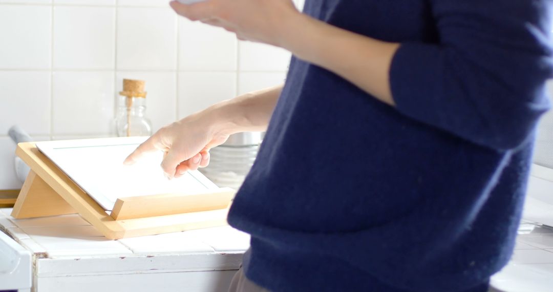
(1) real length of the tablet?
Solution: 0.25 meters
(2) Please identify which of the glass jar seen at (132, 110) and the tablet is nearest the camera.
Solution: The tablet
(3) What depth does the camera see the wooden tablet stand at?
Solution: 1.27 meters
